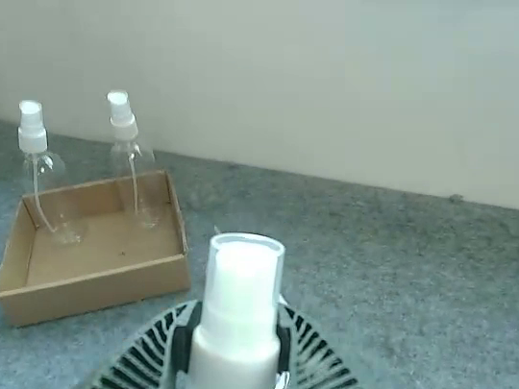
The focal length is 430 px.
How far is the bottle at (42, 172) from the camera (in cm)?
42.4
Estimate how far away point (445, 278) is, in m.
0.379
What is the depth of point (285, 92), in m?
0.469
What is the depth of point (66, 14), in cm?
51.7
